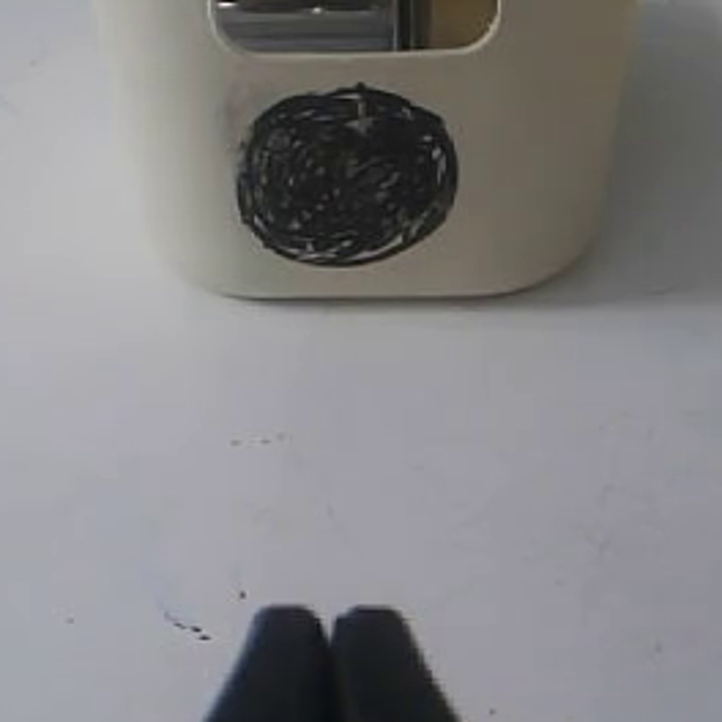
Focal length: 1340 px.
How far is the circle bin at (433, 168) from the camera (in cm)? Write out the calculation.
Physical size ≈ 15.6 cm
Opposite edges: (99, 24), (633, 24)
Size in pixels = 633 − 99 = 534 px
Distance = focal length × physical size / size in pixels = 1340 × 15.6 / 534 = 39.1 cm
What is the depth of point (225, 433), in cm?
39.1
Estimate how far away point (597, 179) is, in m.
0.434
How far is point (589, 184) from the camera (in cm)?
43.0
